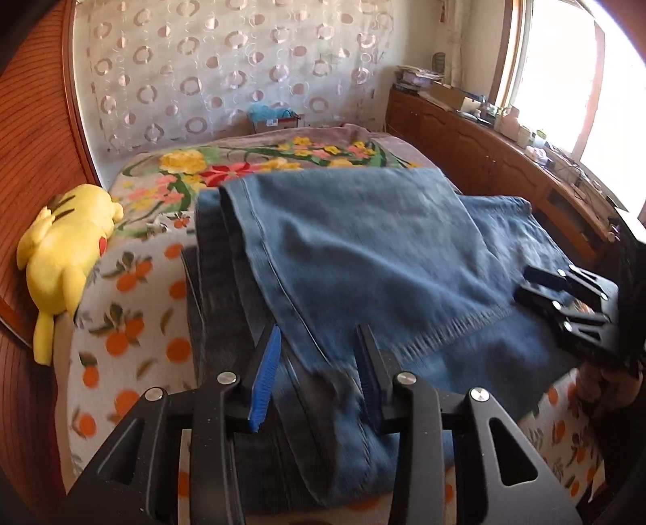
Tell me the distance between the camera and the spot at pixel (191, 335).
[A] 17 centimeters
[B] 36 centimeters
[A]
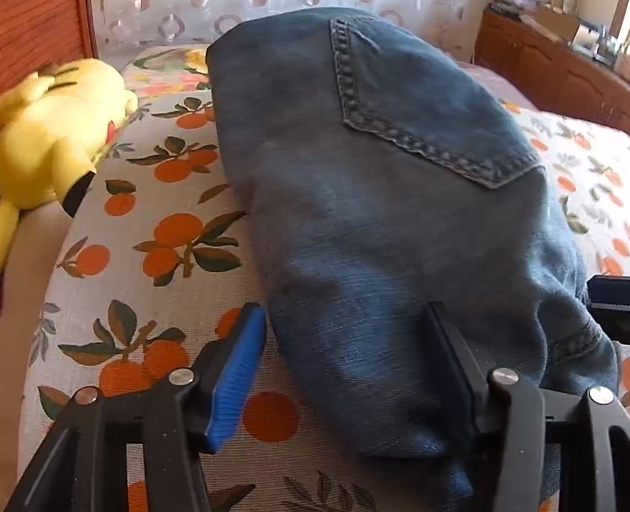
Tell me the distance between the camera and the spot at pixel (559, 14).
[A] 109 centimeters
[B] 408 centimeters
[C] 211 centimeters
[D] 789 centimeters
[A]
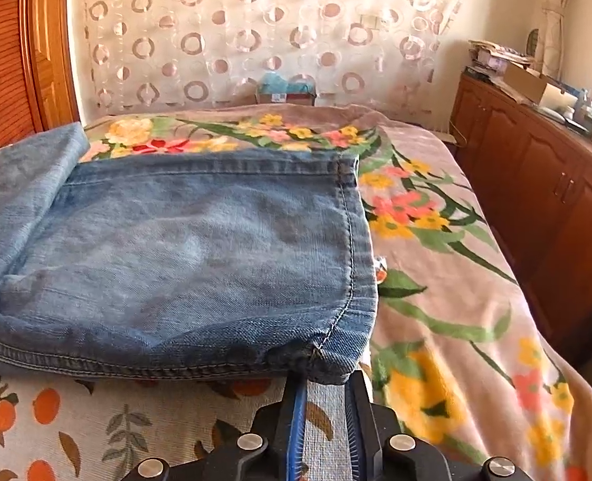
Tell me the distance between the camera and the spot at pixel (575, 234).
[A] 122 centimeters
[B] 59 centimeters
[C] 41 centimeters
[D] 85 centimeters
[D]
